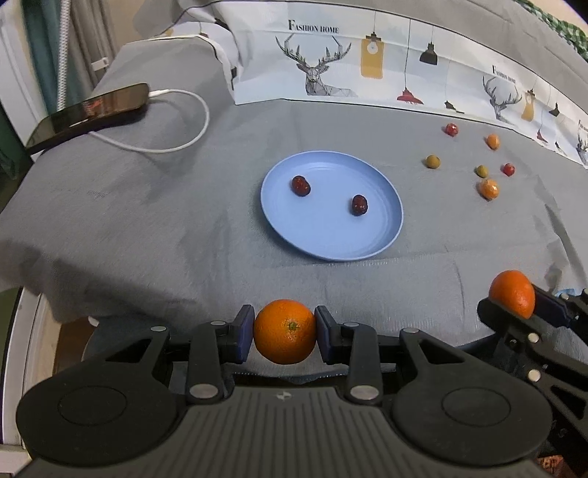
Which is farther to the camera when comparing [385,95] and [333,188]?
[385,95]

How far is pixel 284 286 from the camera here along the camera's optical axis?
317 millimetres

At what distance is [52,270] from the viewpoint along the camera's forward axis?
6.34 inches

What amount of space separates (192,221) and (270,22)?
21.46 inches

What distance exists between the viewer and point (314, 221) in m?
0.366

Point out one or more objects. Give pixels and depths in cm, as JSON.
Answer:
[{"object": "round orange", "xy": [285, 331], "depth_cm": 12.3}, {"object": "blue plate", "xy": [382, 235], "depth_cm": 35.4}, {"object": "bed", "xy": [147, 221], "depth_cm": 22.4}]

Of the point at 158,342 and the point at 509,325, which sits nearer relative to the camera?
the point at 158,342

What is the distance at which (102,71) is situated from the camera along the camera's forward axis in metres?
0.533

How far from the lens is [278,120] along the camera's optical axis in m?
0.495

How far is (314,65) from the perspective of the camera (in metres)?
0.570

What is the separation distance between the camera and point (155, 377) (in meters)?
0.065

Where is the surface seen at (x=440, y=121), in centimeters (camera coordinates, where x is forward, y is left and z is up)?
(54.9, -38.2, 30.7)

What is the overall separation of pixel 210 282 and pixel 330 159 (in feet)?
0.898

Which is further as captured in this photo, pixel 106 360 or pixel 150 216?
pixel 150 216

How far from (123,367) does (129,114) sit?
0.270 meters

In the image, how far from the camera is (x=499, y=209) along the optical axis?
1.337 feet

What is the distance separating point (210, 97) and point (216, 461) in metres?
0.464

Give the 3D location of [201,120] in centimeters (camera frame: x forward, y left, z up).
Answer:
(35.3, 12.2, 18.0)
